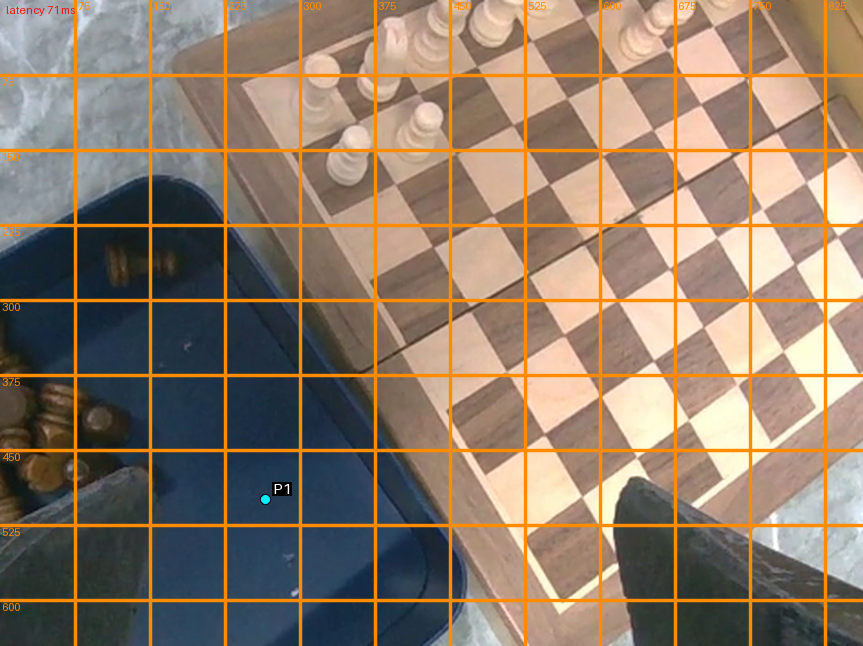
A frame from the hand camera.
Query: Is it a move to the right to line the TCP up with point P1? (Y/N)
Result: N
